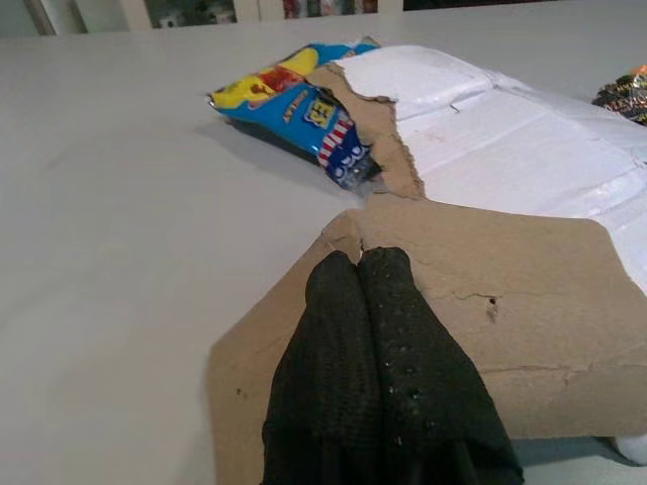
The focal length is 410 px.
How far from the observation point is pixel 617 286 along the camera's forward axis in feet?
0.398

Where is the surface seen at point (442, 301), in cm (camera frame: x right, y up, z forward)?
(3.2, -1.5, 11.1)

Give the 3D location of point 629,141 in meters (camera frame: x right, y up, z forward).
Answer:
(0.147, 0.050, 0.193)

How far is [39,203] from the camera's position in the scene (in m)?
0.242

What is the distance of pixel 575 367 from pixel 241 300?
11.9 cm

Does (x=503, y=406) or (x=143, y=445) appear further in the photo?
(x=143, y=445)

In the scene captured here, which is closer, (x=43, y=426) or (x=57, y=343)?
(x=43, y=426)

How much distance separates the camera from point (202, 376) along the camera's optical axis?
0.143 metres

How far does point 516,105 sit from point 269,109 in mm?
142

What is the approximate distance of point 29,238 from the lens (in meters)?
0.214

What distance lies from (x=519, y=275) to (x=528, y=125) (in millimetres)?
118

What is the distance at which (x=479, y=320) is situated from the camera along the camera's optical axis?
0.108 metres

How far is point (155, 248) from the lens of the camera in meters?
0.200

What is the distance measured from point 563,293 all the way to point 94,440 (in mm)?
150

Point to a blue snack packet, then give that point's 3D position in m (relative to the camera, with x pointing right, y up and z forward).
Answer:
(293, 102), at (-0.019, 0.086, 0.246)

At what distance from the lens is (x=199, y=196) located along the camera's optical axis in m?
0.234

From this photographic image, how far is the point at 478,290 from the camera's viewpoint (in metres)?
0.115

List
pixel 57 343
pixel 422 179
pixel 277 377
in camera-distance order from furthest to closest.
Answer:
pixel 422 179 → pixel 57 343 → pixel 277 377
